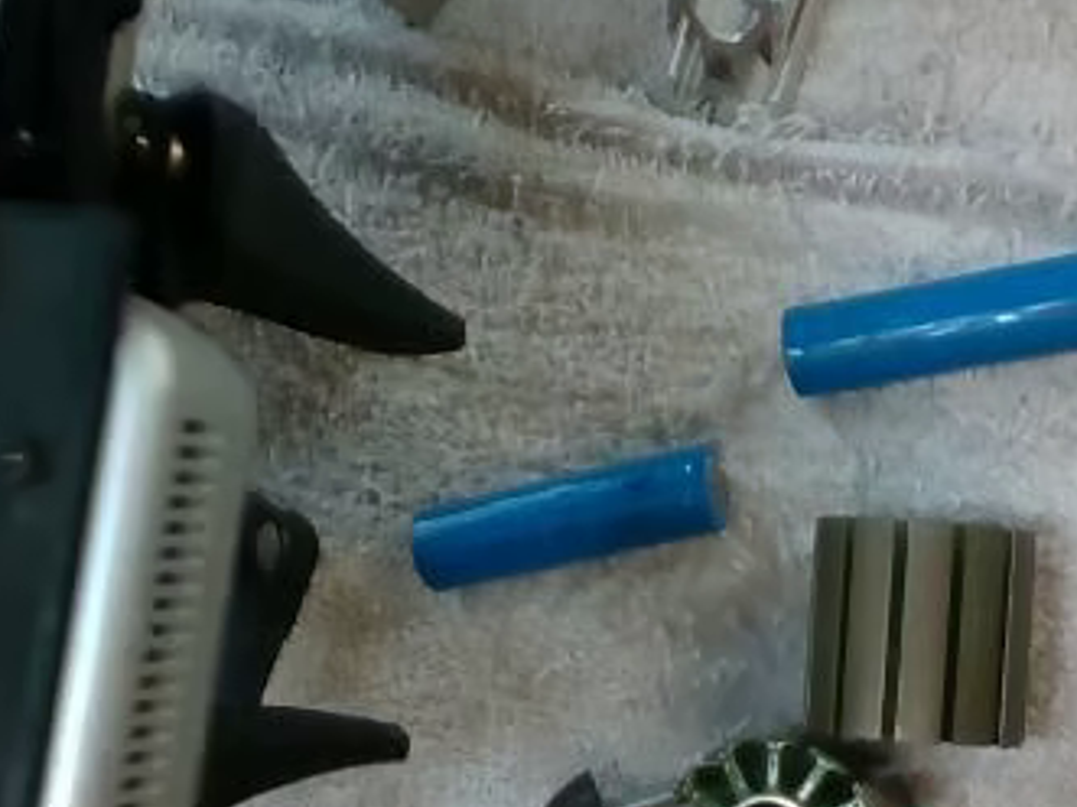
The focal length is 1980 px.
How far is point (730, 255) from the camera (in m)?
0.406
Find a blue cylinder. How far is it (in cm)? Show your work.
Position in the image: (1055, 304)
Opposite edges: (950, 277), (967, 366)
Size in the image = √((967 - 950)² + (366 - 277)²) = 91 px
Real size ≈ 1.7 cm
Depth = focal length · real size / size in the image = 1980 · 1.7 / 91 = 37.0 cm
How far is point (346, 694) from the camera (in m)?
0.432
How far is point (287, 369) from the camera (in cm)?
44.3
